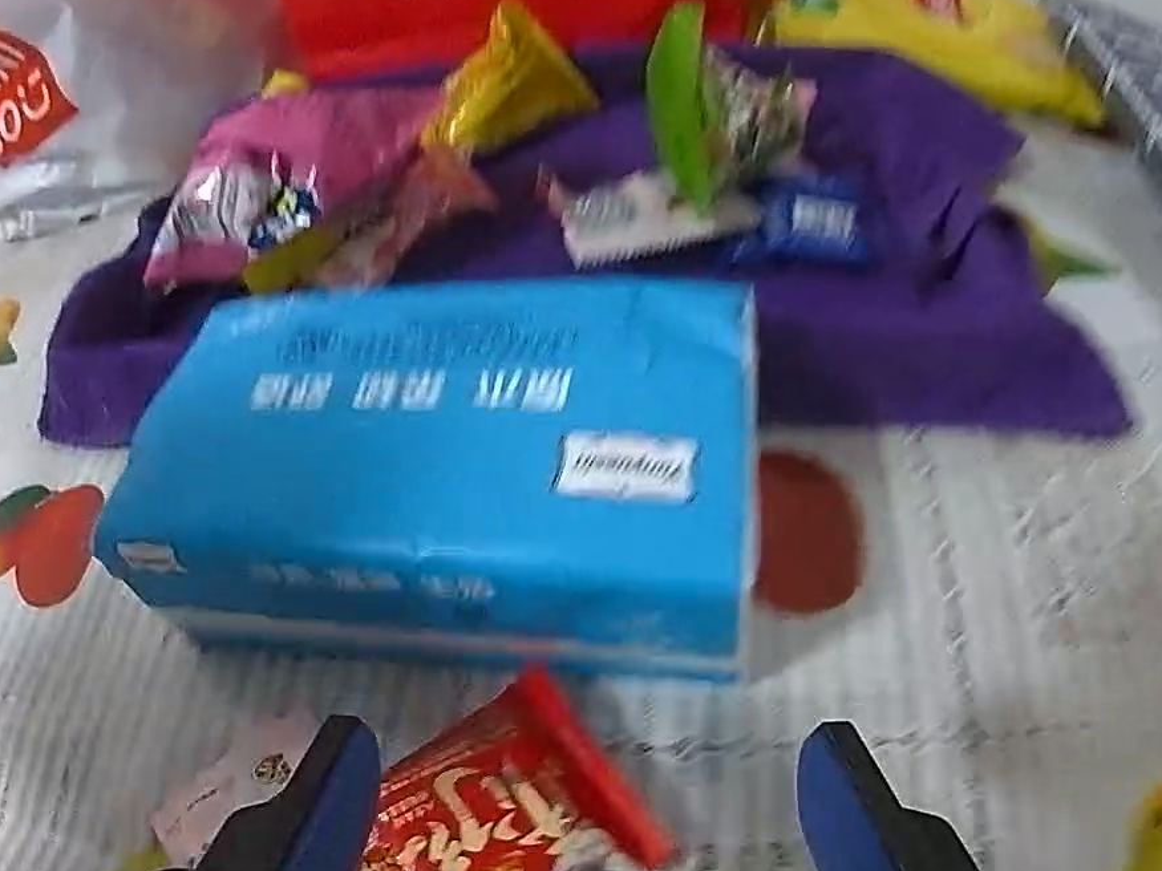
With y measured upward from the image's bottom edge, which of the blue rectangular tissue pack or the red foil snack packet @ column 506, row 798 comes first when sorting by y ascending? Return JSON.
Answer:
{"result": "the red foil snack packet"}
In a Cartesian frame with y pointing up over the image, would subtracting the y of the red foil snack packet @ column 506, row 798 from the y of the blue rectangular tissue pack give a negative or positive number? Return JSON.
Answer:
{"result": "positive"}
